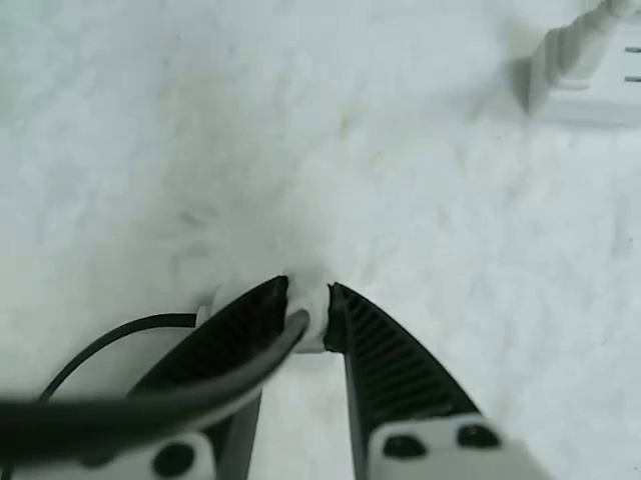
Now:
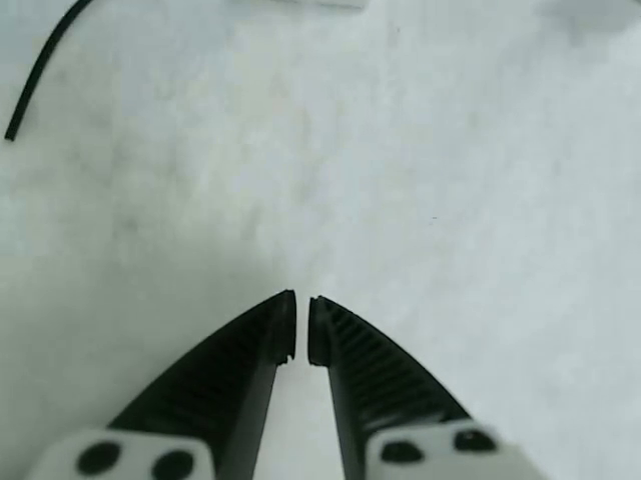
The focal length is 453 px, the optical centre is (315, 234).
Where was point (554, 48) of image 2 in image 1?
out of view
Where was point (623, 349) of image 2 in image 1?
out of view
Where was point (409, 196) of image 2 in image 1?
[624, 427]
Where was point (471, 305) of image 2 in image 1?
out of view
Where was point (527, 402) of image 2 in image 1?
out of view
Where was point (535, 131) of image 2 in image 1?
out of view
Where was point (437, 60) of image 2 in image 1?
out of view
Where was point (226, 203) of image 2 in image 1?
hidden
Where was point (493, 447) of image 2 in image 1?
on the gripper
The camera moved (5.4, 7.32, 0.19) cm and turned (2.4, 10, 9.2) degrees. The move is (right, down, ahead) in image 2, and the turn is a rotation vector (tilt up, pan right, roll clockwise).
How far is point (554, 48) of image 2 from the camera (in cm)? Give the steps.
Match in image 1: out of view, so can't triangulate
Estimated depth: about 19.1 cm
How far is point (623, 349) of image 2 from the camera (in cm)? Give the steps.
Match in image 1: out of view, so can't triangulate
Estimated depth: about 15.9 cm
